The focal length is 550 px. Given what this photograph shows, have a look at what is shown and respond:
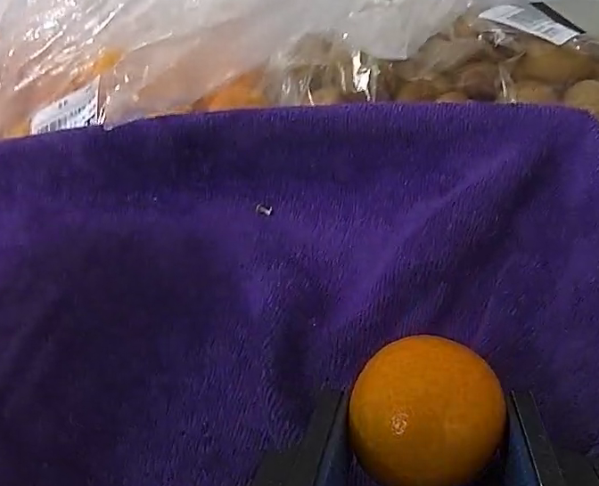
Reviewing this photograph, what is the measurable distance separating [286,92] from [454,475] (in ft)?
0.517

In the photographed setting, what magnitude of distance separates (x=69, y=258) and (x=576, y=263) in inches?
7.66

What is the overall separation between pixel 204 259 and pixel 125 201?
0.190 feet

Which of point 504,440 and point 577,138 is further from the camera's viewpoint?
point 577,138

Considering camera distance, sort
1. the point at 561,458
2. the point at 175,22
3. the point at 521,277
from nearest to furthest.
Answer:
the point at 561,458 → the point at 521,277 → the point at 175,22

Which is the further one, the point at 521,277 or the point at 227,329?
the point at 227,329

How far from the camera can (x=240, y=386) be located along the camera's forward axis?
159 mm

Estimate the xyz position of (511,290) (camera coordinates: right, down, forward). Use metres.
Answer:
(0.060, 0.014, 0.148)

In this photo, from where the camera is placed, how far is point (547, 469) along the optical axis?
0.078 m

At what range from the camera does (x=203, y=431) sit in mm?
153

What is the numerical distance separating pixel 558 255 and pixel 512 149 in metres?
0.038

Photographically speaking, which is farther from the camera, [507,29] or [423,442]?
[507,29]

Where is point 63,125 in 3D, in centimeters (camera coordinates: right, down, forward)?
(-11.7, -5.6, 24.7)

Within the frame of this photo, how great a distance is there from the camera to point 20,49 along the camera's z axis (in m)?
0.250

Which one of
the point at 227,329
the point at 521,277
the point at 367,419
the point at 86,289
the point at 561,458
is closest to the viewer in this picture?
the point at 561,458

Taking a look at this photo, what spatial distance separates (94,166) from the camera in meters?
0.231

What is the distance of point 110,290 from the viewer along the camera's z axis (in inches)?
7.97

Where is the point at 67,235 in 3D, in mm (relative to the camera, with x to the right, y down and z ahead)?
(-106, -4, 234)

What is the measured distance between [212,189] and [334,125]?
2.26 inches

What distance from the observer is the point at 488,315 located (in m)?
0.147

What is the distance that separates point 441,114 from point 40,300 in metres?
0.172

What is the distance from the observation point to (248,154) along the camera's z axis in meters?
0.202

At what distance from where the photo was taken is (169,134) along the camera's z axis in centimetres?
21.2
